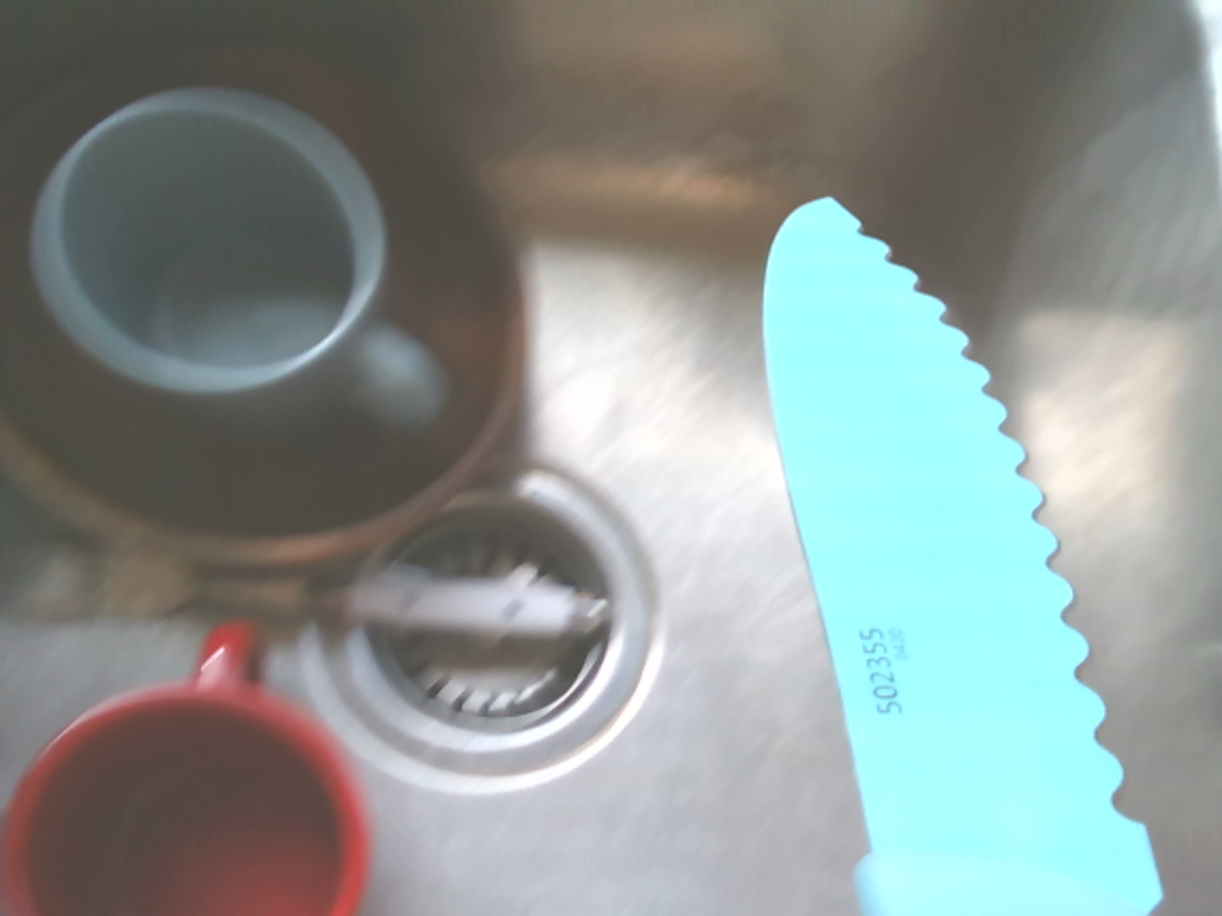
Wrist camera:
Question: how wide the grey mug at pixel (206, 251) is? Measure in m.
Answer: 0.093 meters

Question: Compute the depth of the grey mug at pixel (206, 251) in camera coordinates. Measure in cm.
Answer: 41.6 centimeters

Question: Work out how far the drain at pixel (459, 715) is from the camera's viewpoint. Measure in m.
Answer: 0.418 meters

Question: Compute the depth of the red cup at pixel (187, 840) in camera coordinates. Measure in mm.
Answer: 382 millimeters

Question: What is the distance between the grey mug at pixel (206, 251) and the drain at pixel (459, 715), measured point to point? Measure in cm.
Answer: 16.9 centimeters

